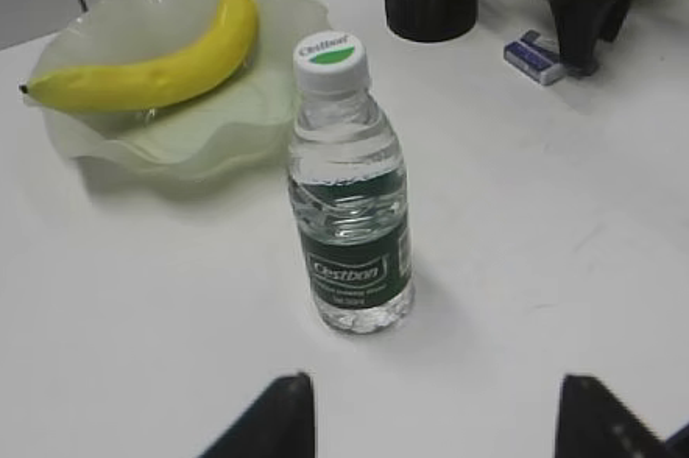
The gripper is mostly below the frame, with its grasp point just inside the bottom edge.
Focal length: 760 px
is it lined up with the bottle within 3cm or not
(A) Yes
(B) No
(B) No
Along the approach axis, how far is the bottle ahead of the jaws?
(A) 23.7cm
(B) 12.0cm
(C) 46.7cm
(A) 23.7cm
